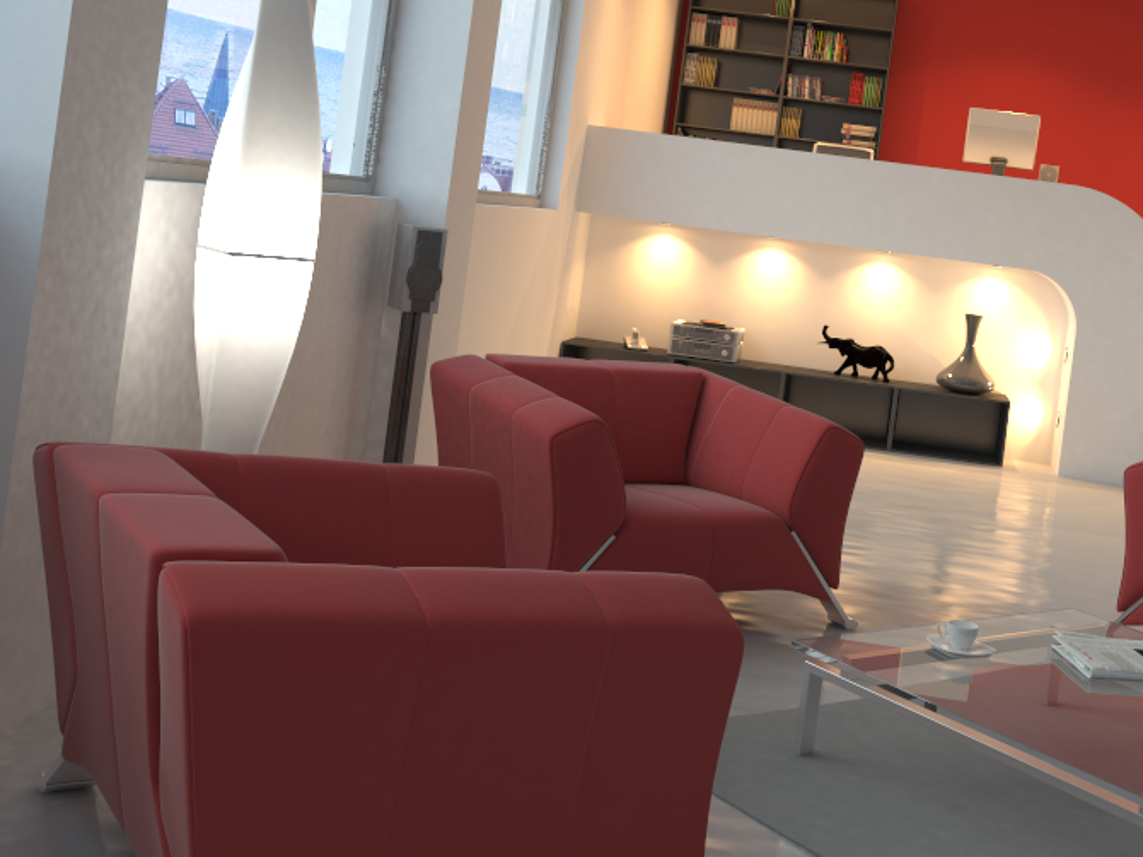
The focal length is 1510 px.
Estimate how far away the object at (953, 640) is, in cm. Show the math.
Edge pixels: (933, 649), (992, 646)
Actual span ~ 14.8 cm
Apparent span = sqrt((992 - 933)**2 + (649 - 646)**2) = 59 px
Distance from the camera = focal length * actual span / apparent span = 1510 * 14.8 / 59 = 378.8 cm
